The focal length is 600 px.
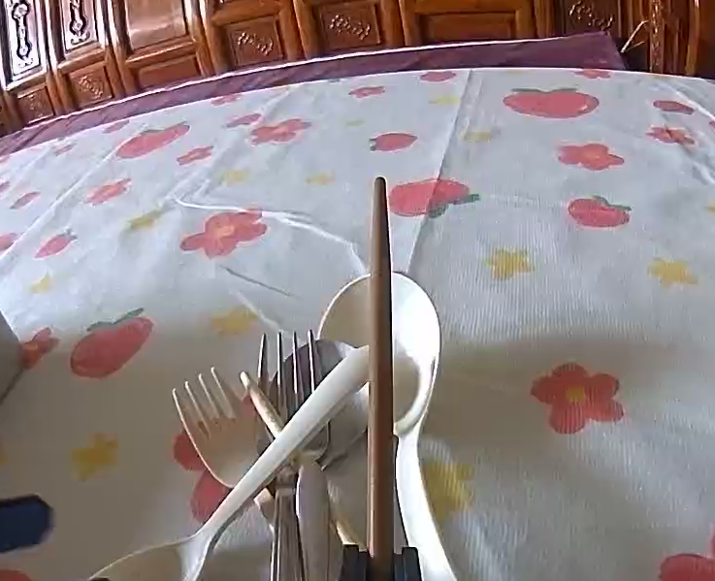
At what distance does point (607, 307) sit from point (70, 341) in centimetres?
28.0

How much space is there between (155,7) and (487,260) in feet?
4.34

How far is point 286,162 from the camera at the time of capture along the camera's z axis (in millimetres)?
445

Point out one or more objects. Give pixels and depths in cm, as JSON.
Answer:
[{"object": "dark brown chopstick", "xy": [377, 387], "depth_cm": 14.3}]

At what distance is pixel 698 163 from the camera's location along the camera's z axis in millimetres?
354

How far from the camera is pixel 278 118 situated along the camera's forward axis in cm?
53.9

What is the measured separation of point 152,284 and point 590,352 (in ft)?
0.79

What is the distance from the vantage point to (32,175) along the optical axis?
2.045 ft

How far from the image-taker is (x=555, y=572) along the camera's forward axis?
6.17 inches

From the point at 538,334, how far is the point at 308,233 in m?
0.15

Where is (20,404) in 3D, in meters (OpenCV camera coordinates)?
(-0.177, 0.052, 0.275)

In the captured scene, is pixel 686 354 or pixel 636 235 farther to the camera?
pixel 636 235

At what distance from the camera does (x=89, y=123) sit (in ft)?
4.03

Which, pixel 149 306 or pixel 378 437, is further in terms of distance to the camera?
pixel 149 306

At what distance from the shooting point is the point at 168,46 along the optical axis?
131.3cm

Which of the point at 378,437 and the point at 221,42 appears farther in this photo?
the point at 221,42

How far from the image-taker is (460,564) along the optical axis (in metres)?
0.17

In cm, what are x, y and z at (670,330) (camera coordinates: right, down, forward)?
(13.3, 1.2, 23.1)
